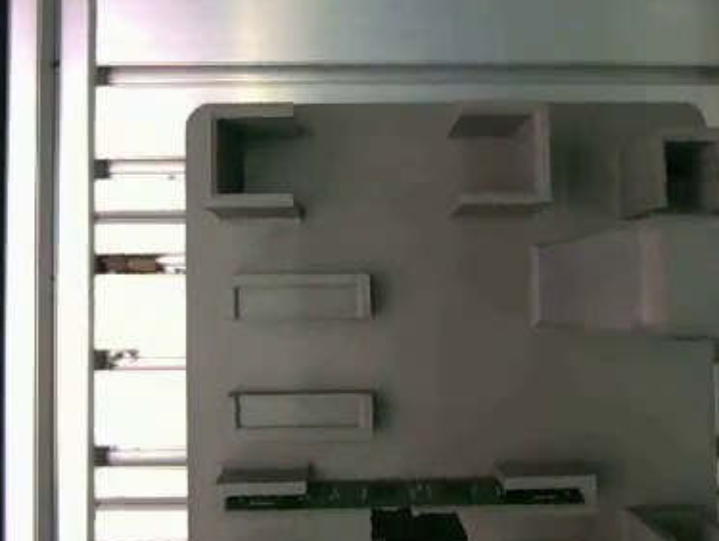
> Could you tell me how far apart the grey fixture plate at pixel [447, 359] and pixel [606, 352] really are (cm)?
7 cm
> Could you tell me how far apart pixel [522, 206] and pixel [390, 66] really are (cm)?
9 cm
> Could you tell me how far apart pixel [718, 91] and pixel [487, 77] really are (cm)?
10 cm
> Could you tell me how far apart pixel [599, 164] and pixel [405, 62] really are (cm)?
9 cm
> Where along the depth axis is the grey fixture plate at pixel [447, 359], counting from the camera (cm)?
31 cm
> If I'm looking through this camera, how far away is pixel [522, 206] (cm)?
29 cm
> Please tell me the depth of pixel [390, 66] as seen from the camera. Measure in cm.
32 cm
